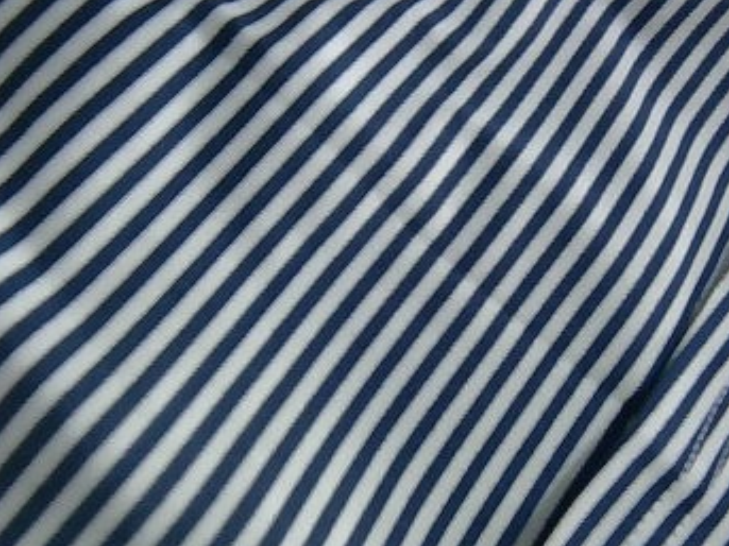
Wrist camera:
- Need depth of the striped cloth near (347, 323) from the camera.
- Around 18.6 centimeters.
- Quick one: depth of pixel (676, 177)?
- Around 22.1 centimeters.
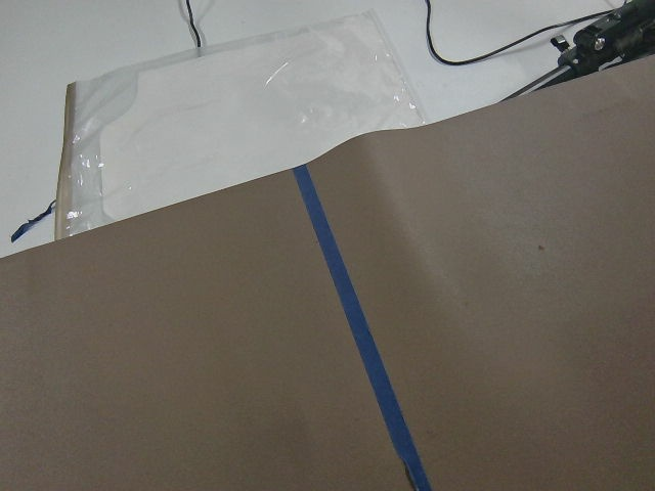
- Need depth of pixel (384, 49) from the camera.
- Around 54.3 centimeters.
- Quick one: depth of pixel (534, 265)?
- Around 28.7 centimeters.
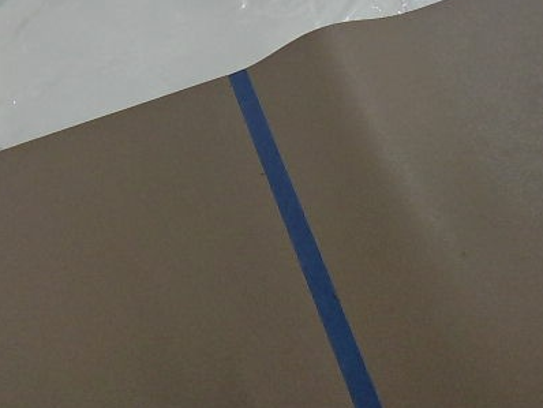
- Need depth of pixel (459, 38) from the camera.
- Around 32.6 centimeters.
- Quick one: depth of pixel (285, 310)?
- Around 27.8 centimeters.
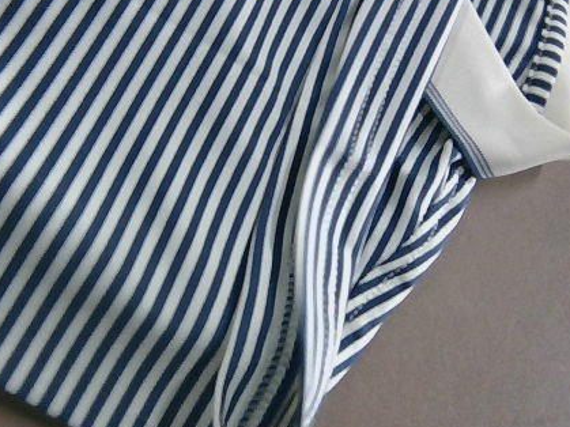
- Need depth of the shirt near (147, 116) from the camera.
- Around 19.6 centimeters.
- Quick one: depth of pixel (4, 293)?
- Around 17.2 centimeters.
